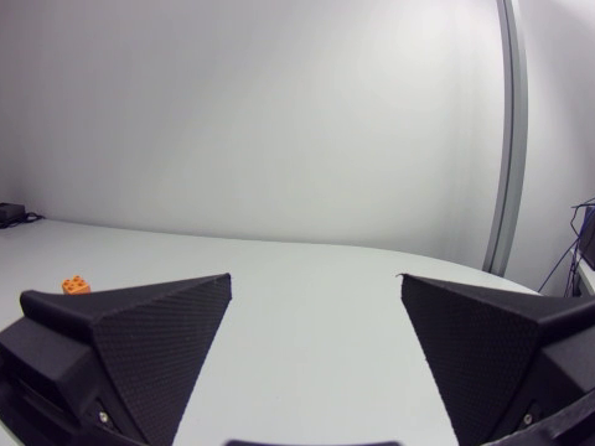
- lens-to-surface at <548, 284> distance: 0.810m
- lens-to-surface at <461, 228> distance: 0.819m
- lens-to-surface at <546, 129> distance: 0.699m
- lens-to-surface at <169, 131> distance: 0.722m
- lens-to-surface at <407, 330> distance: 0.388m
